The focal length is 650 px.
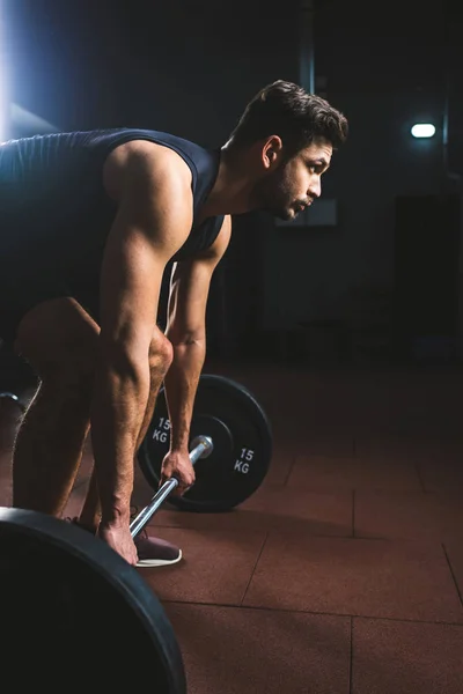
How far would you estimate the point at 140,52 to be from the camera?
5.24 m

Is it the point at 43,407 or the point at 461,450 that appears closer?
the point at 43,407

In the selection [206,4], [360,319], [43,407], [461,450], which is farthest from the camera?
[360,319]

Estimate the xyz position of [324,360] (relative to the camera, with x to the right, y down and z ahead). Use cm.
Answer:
(71, 10, 501)

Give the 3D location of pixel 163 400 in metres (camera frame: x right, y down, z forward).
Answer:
(-0.19, 0.15, 1.82)

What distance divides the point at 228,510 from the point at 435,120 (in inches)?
173

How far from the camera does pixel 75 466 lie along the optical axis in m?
1.13

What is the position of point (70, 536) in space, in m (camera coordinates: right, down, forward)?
(-0.17, 0.20, 0.70)

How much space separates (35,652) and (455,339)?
15.4 feet

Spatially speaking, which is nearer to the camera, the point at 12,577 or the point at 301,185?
the point at 12,577

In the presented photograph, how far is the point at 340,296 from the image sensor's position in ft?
18.1

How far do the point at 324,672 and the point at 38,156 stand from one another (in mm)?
962

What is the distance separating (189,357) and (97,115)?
409cm

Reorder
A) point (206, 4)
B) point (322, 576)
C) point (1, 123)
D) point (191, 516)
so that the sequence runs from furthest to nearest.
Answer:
point (206, 4) → point (1, 123) → point (191, 516) → point (322, 576)

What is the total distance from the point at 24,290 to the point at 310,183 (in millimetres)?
536

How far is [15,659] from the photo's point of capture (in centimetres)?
77

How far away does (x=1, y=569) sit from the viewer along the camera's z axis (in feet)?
2.48

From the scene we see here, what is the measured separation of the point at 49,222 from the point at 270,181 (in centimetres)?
39

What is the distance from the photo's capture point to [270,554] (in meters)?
1.53

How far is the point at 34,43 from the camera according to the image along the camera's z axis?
13.5 feet

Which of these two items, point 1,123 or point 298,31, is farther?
point 298,31

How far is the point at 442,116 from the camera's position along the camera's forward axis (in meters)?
5.21

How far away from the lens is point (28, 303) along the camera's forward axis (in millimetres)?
1119
